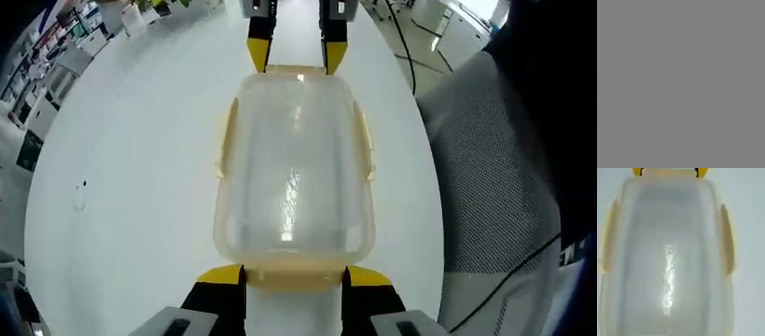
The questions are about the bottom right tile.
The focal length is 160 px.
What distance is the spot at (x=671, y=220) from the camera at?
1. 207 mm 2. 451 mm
1
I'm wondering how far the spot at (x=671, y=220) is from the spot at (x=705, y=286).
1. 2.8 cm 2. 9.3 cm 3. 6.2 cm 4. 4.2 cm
2
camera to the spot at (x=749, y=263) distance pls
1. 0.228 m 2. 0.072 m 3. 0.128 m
1
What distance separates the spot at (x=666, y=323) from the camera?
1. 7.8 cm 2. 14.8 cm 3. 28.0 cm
2
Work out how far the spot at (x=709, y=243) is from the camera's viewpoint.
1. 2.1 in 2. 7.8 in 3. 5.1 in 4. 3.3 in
2
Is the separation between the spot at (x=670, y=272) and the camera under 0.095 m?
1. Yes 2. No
2
